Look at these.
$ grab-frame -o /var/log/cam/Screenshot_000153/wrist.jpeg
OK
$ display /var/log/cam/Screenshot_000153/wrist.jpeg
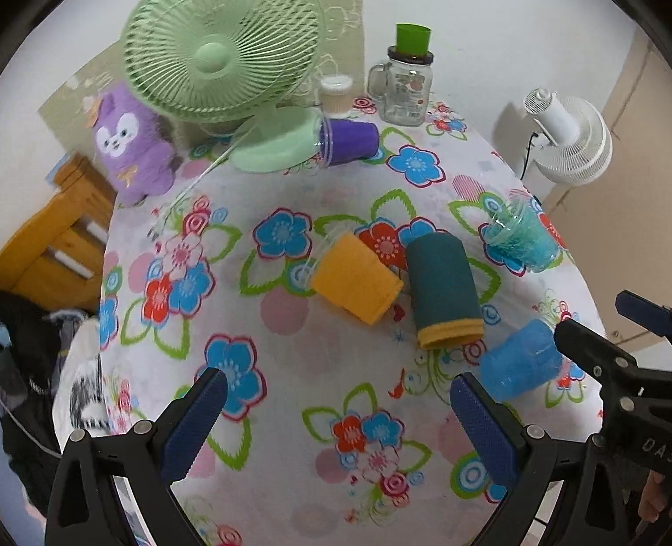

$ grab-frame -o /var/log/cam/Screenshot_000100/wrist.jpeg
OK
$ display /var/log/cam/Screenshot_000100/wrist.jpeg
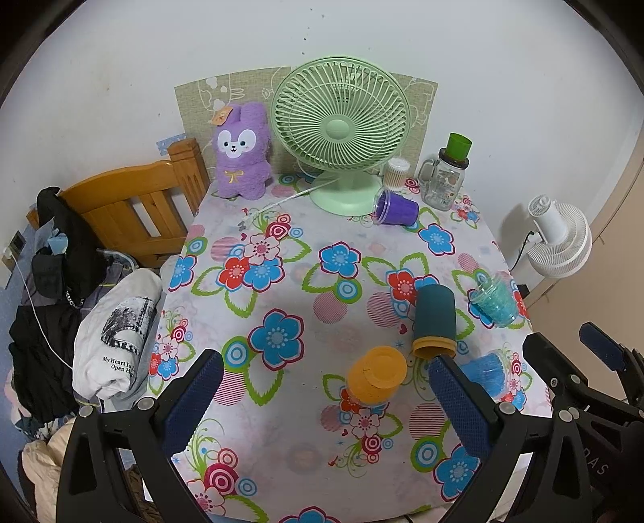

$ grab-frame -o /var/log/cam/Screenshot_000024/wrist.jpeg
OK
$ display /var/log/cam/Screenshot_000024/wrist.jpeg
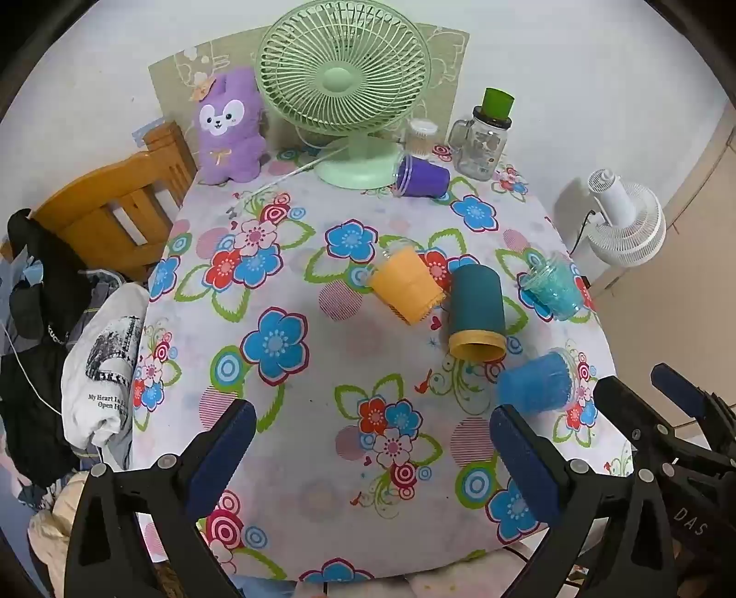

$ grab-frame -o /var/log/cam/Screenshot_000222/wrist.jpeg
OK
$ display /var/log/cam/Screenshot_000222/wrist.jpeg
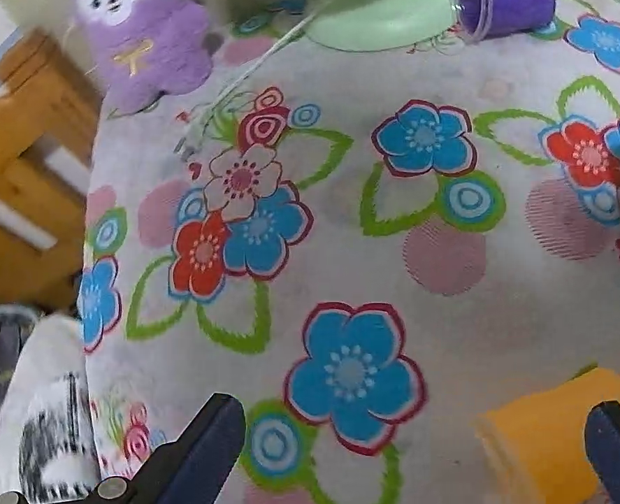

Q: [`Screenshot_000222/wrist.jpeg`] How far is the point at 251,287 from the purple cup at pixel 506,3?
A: 12.0 inches
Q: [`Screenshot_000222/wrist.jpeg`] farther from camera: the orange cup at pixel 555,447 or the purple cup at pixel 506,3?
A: the purple cup
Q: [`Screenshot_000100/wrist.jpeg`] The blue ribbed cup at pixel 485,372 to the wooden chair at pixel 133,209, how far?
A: 38.7 inches
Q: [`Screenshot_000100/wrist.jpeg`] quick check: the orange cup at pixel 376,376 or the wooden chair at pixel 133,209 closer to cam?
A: the orange cup
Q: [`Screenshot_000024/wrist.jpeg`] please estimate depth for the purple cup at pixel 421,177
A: 15.4 inches
